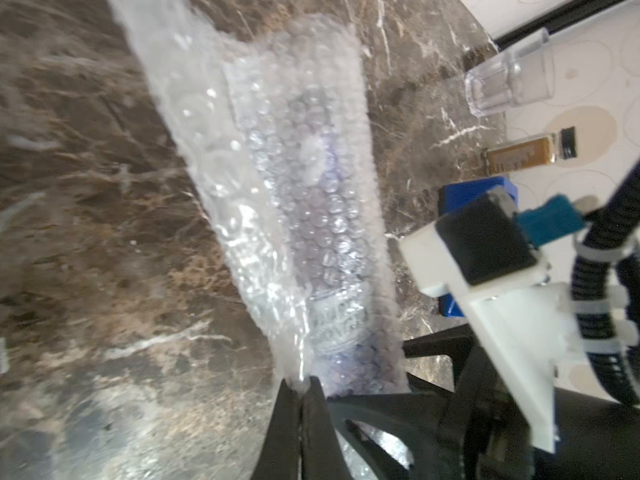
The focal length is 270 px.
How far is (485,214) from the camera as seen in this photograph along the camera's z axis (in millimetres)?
110

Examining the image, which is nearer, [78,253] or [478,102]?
[78,253]

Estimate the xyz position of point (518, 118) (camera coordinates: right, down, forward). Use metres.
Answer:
(0.425, -0.247, 0.618)

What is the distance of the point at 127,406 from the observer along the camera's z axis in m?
0.117

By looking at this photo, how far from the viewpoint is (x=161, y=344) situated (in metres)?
0.128

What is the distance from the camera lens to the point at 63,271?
0.103 m

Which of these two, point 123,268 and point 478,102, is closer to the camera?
point 123,268

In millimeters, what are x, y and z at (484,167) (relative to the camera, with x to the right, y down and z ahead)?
(270, -112, 470)

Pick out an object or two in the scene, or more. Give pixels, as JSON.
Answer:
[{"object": "purple wine bottle", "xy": [327, 232]}]

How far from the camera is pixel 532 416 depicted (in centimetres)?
11.0

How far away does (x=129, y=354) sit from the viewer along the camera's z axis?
118 millimetres

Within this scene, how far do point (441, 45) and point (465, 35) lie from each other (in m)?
0.107

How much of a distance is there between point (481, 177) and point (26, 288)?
536 mm

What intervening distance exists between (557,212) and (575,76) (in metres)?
0.664

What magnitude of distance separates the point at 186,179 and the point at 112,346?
0.083 metres

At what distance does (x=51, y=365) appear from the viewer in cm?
9.9

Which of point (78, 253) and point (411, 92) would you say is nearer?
point (78, 253)

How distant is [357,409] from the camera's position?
149 mm
